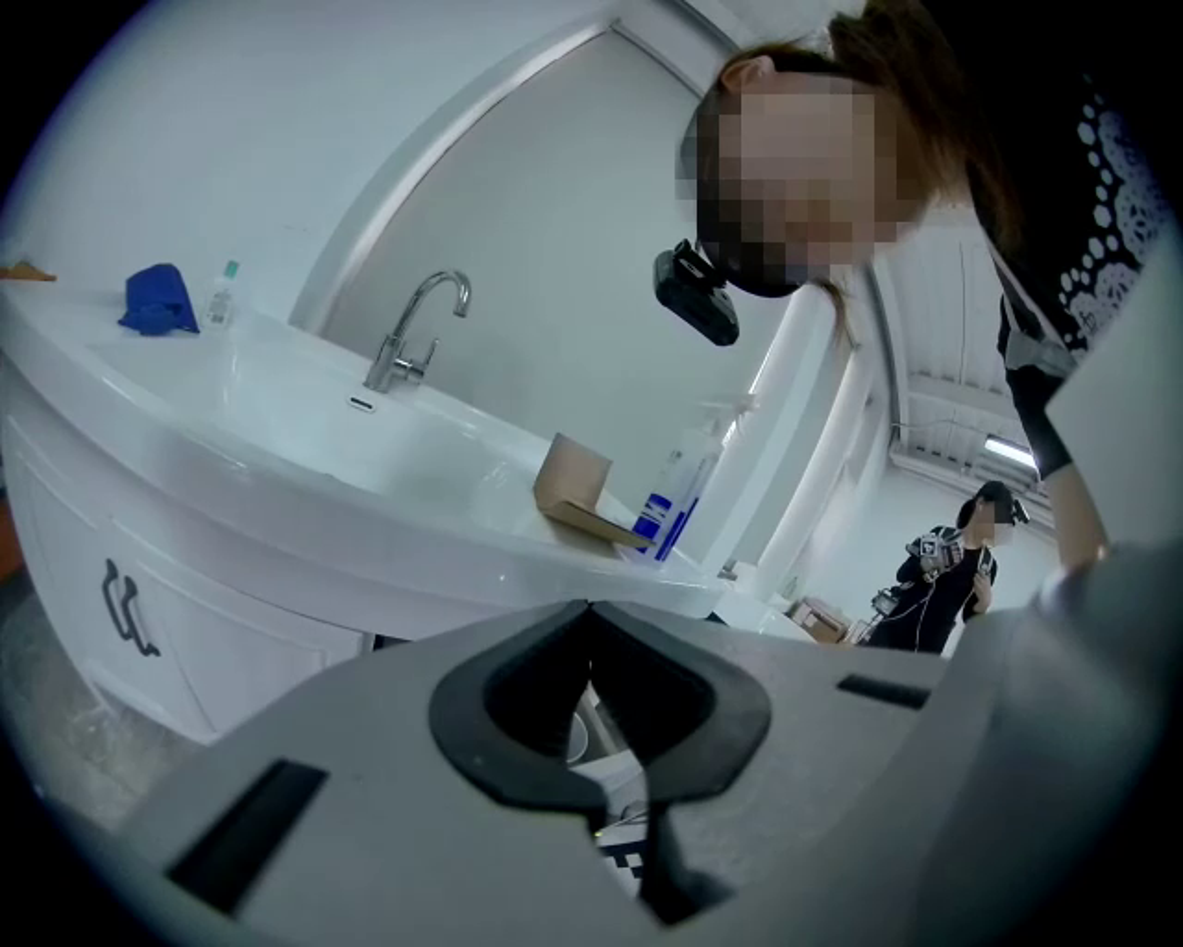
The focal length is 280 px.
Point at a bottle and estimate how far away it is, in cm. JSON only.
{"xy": [671, 504], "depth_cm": 33.6}
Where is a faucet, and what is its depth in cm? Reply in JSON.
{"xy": [389, 363], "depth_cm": 44.3}
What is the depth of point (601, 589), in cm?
21.9
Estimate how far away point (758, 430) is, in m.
1.193
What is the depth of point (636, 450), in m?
1.072
